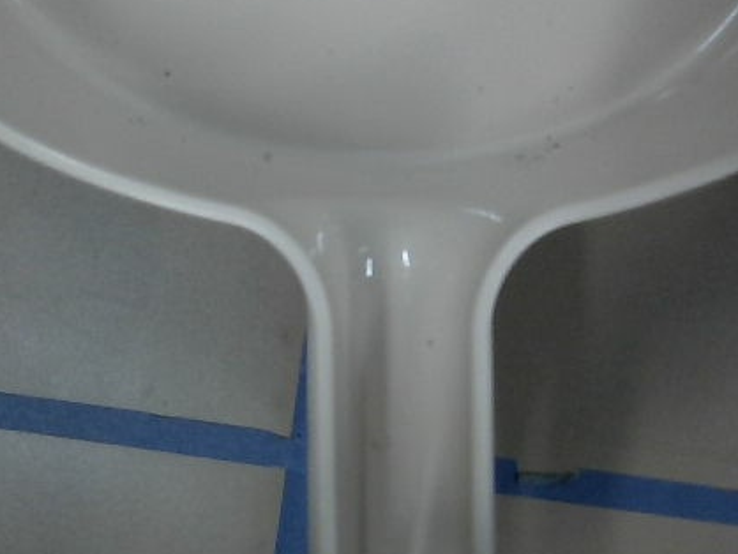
What's the distance from my viewpoint to point [698, 92]? (Unit: cm) Answer: Approximately 18.9cm
Between point [737, 468] and point [9, 509], how far is it? (Unit: cm) Answer: Approximately 19.2cm
Can you estimate how far point [698, 92] is from point [364, 528]? (Unit: cm) Answer: Approximately 12.2cm
Camera-to-point [16, 459] range? (Unit: cm) Answer: Approximately 21.0cm
